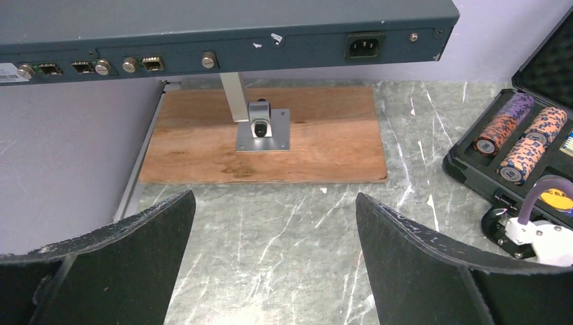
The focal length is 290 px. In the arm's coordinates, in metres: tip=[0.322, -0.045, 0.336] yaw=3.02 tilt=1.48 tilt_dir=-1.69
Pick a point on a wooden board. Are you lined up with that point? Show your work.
Wooden board: pixel (335, 155)
Where the gripper would land if lowered straight down: (287, 302)
Error right in the picture ~ 0.087 m
Error up in the picture ~ 0.239 m
Picture right, in the arm's axes = (cos(yaw), sin(yaw)) = (cos(3.02), sin(3.02)) = (-0.993, 0.121)
Picture up, in the arm's axes = (-sin(yaw), cos(yaw)) = (-0.121, -0.993)
Move = error right * picture right + error up * picture up = 0.087 * (-0.993, 0.121) + 0.239 * (-0.121, -0.993) = (-0.115, -0.227) m
Goal = tip + move = (0.322, -0.045) + (-0.115, -0.227) = (0.207, -0.272) m
Distance to move = sqrt((-0.115)**2 + (-0.227)**2) = 0.254 m
Lined up (within 0.02 m)? 0.254 >= 0.02, so no
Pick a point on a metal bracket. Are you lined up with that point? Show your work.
Metal bracket: pixel (263, 130)
Where the gripper would land if lowered straight down: (287, 302)
Error right in the picture ~ -0.041 m
Error up in the picture ~ 0.268 m
Picture right, in the arm's axes = (cos(yaw), sin(yaw)) = (cos(3.02), sin(3.02)) = (-0.993, 0.121)
Picture up, in the arm's axes = (-sin(yaw), cos(yaw)) = (-0.121, -0.993)
Move = error right * picture right + error up * picture up = -0.041 * (-0.993, 0.121) + 0.268 * (-0.121, -0.993) = (0.008, -0.271) m
Goal = tip + move = (0.322, -0.045) + (0.008, -0.271) = (0.330, -0.316) m
Distance to move = sqrt(0.008**2 + (-0.271)**2) = 0.271 m
Lined up (within 0.02 m)? 0.271 >= 0.02, so no
